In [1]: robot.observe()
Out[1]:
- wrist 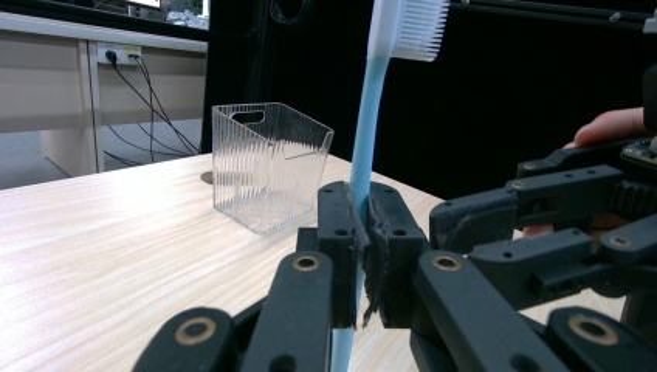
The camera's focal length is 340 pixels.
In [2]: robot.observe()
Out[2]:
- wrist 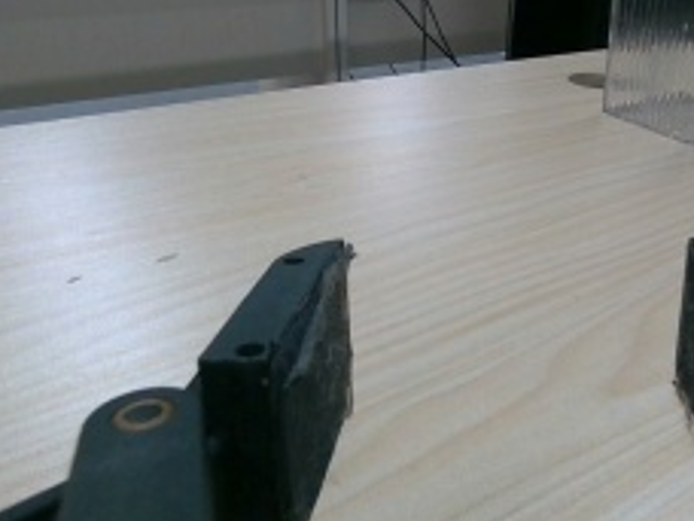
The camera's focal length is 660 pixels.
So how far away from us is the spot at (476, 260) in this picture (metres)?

The camera is separated from the spot at (476, 260) by 0.26 m.

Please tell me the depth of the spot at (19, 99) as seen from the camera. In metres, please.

Looking through the camera, the spot at (19, 99) is about 1.46 m away.

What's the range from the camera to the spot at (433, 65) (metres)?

From where the picture was taken, the spot at (433, 65) is about 1.73 m away.

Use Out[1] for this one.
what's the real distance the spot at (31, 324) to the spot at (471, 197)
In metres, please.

Going straight from the spot at (31, 324) to the spot at (471, 197) covers 0.27 m.

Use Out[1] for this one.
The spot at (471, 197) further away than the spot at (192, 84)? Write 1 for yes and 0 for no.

0

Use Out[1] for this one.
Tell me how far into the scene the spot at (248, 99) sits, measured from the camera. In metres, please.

The spot at (248, 99) is at a depth of 1.33 m.

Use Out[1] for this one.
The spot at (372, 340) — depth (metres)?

Measured from the camera, the spot at (372, 340) is 0.25 m away.

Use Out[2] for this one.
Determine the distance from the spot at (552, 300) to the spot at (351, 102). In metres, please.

The segment joining the spot at (552, 300) and the spot at (351, 102) has a length of 0.26 m.

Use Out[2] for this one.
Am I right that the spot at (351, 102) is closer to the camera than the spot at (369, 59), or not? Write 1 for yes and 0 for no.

1

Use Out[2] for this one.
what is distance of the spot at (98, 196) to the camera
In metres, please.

From the lens, the spot at (98, 196) is about 0.33 m away.

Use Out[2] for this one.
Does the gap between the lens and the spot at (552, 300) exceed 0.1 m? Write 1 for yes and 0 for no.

1

